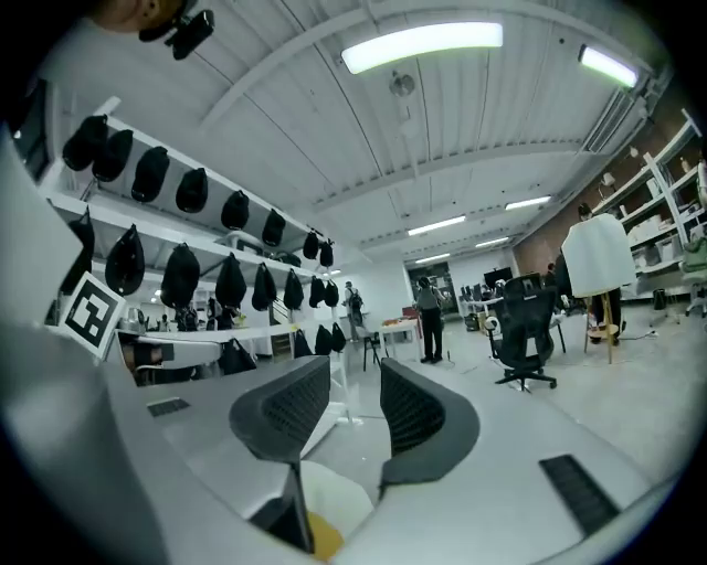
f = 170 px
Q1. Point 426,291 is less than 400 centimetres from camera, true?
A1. yep

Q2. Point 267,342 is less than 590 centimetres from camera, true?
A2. yep

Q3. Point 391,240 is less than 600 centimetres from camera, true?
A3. yep

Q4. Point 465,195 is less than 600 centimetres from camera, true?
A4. yep

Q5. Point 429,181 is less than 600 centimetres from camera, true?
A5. yep

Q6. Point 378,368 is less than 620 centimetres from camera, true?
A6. yep

